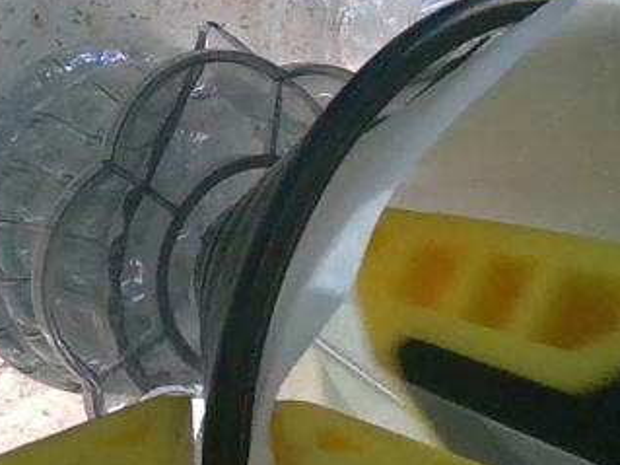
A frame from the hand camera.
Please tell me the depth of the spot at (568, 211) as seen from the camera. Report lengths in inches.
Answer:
5.7 inches.
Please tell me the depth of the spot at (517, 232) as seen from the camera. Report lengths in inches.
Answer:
4.1 inches.
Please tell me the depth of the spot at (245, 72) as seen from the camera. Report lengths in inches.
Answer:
6.3 inches.
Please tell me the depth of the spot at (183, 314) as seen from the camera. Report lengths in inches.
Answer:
6.2 inches.
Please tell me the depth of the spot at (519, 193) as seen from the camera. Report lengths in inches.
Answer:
5.7 inches.
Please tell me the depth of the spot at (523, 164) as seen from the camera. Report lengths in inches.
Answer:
5.4 inches.
